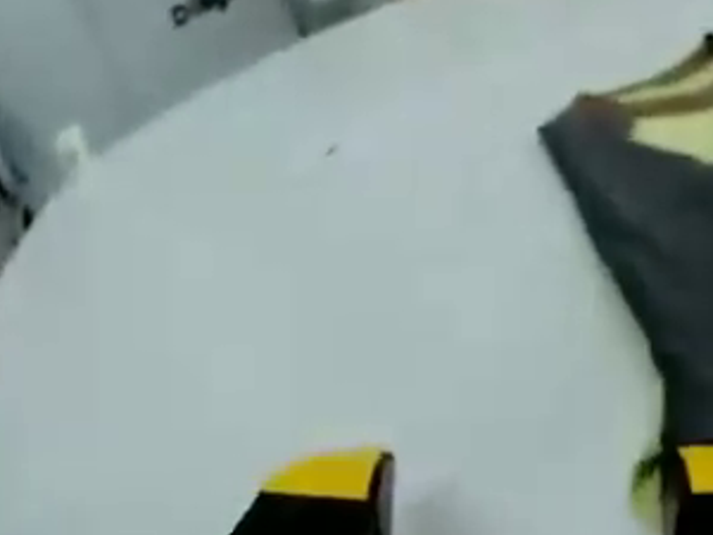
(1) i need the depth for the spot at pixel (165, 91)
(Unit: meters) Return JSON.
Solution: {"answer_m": 2.336}
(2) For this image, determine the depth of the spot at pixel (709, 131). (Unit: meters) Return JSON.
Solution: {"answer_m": 0.193}
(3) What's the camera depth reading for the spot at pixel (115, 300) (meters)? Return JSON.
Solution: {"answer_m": 0.333}
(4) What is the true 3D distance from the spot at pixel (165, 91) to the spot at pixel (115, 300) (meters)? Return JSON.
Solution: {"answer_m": 2.337}
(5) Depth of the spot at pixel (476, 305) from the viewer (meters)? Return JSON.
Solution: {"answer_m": 0.184}
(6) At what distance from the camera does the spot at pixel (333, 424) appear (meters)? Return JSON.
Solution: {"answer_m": 0.172}
